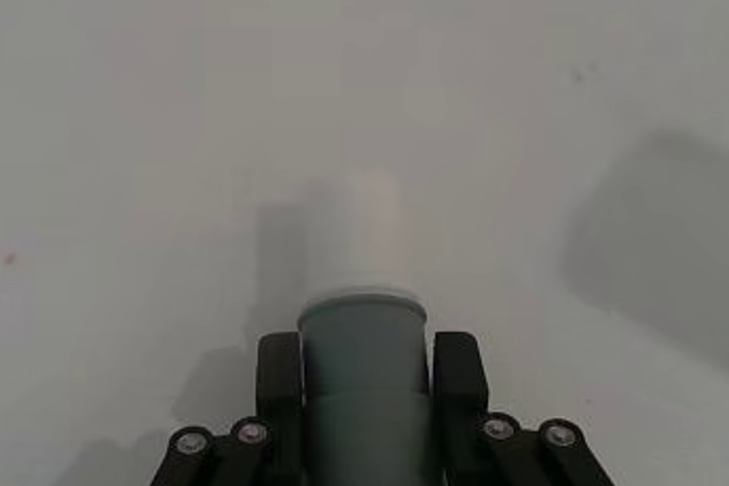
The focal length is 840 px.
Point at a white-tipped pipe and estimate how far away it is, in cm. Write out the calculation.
Location: (356, 241)
Edges: (307, 239), (402, 236)
Apparent size = sqrt((402 - 307)**2 + (239 - 236)**2) = 95 px
Real size ~ 2.2 cm
Depth = focal length * real size / apparent size = 840 * 2.2 / 95 = 19.5 cm
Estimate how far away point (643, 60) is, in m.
0.23
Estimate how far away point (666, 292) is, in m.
0.20
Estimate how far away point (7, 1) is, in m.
0.23
